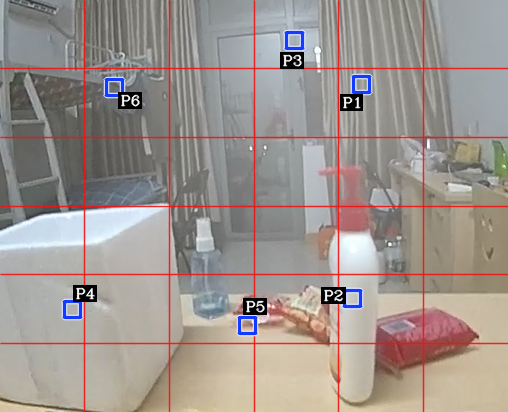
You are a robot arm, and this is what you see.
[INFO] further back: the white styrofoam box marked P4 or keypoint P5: keypoint P5
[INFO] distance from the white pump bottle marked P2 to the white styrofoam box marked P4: 22 cm
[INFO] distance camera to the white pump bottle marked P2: 33 cm
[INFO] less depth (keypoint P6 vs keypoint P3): keypoint P6
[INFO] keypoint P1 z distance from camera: 352 cm
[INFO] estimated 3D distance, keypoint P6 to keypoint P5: 271 cm
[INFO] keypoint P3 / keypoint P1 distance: 73 cm
